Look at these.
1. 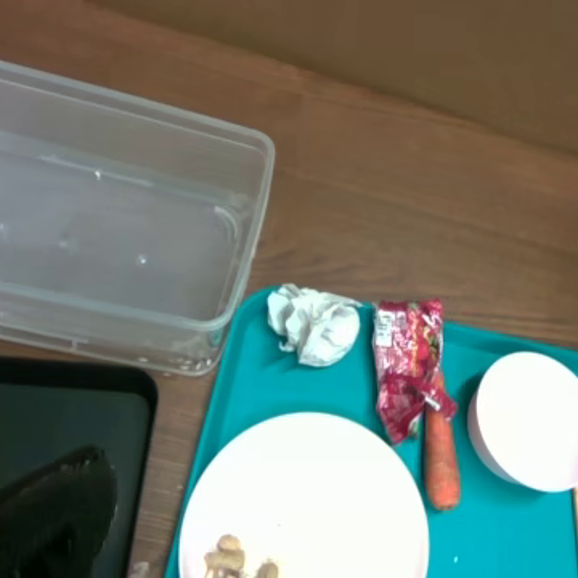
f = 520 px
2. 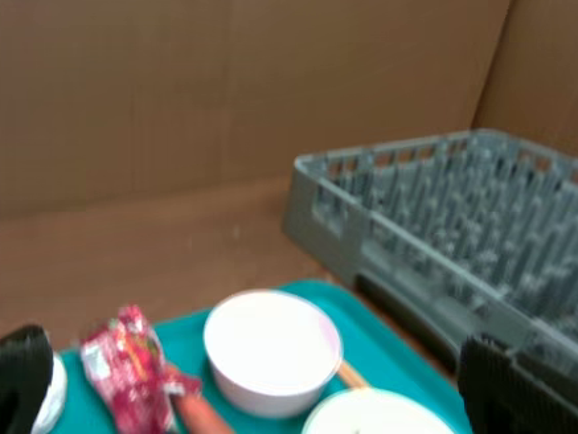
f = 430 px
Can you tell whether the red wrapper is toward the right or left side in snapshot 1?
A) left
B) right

B

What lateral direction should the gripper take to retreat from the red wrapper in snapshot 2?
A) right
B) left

A

